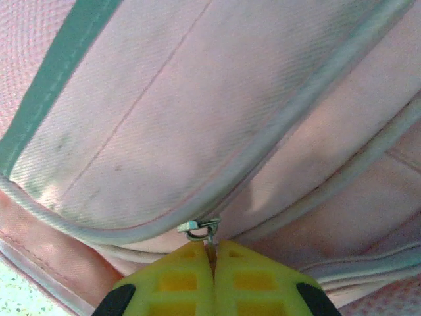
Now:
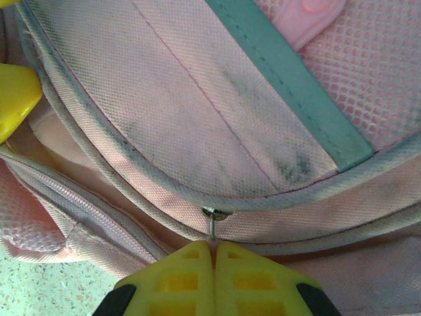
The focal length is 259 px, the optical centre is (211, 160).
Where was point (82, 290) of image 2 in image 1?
out of view
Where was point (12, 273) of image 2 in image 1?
out of view
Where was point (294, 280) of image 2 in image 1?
on the gripper
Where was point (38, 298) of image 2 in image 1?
out of view
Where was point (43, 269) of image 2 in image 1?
out of view
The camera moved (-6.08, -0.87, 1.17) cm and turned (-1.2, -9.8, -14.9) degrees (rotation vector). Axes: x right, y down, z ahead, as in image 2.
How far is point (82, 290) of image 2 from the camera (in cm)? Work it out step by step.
Match in image 1: out of view, so can't triangulate
Estimated depth ≈ 17.7 cm
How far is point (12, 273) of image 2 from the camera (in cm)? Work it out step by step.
Match in image 1: out of view, so can't triangulate
Estimated depth ≈ 19.3 cm
